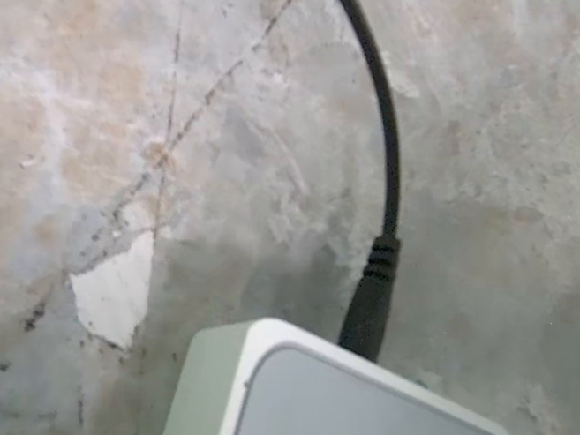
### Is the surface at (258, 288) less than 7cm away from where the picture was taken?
No.

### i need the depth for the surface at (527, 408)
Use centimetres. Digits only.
16.1

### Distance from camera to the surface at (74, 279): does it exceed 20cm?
No.

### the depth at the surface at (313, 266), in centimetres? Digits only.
13.2

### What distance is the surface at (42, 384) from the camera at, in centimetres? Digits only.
9.5

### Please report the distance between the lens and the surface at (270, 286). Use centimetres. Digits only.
12.5

